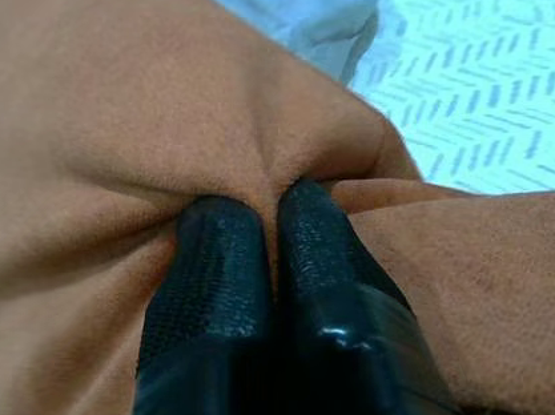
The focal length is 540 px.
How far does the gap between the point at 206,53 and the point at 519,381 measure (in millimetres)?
76

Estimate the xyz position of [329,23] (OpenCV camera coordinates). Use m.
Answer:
(0.054, -0.191, 0.545)

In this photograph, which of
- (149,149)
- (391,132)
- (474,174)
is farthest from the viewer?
(474,174)

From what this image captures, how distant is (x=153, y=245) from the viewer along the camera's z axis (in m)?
0.10

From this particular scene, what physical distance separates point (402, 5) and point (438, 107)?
0.17m

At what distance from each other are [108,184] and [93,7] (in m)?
0.06

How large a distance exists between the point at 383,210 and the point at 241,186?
0.111 ft

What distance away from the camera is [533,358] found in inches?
2.95

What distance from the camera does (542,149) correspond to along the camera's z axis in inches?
16.48

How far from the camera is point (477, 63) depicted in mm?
497

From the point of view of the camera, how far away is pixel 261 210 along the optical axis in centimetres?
8.4

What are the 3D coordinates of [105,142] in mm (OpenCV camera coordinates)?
(-33, -12, 98)

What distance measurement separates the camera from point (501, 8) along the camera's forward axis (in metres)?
0.54

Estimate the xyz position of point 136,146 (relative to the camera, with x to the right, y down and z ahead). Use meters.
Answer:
(-0.025, -0.011, 0.094)

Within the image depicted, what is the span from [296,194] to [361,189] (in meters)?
0.03

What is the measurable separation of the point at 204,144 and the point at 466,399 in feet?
0.17

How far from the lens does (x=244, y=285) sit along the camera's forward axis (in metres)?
0.07

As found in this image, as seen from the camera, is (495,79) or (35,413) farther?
(495,79)

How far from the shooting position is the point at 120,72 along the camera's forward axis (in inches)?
4.22

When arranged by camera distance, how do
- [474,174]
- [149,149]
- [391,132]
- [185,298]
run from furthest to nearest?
[474,174]
[391,132]
[149,149]
[185,298]

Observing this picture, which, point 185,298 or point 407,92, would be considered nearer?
point 185,298

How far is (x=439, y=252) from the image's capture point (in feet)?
0.31
